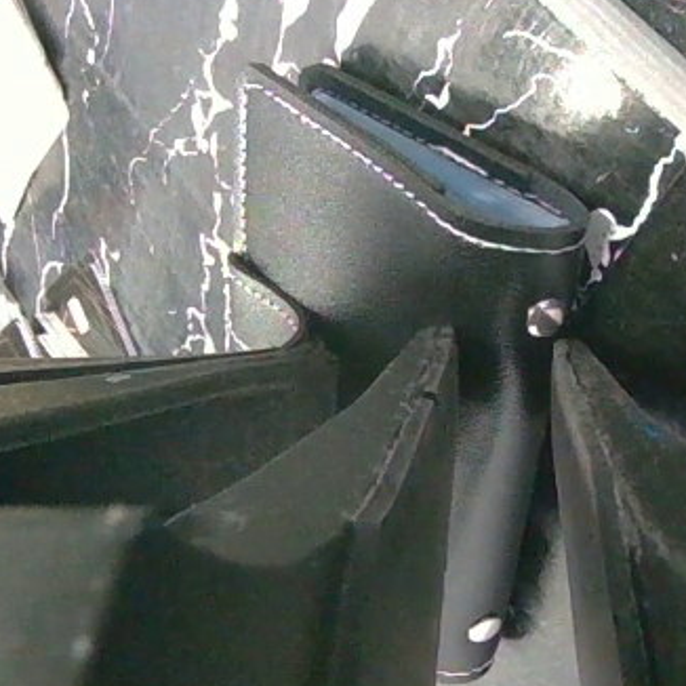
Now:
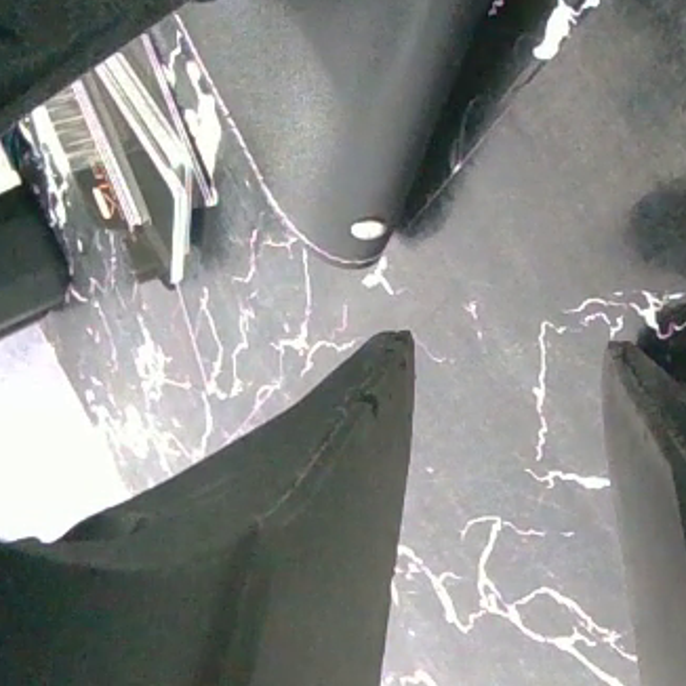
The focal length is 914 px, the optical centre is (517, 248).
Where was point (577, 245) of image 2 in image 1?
hidden
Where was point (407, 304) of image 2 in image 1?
hidden
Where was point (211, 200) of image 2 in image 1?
hidden
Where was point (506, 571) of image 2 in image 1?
out of view
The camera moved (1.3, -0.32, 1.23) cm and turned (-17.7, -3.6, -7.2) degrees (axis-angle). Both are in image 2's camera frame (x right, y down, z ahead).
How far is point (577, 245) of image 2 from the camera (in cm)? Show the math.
In image 1: hidden, so can't triangulate
Estimated depth ~ 14.9 cm
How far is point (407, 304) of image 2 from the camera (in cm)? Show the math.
In image 1: hidden, so can't triangulate
Estimated depth ~ 20.3 cm
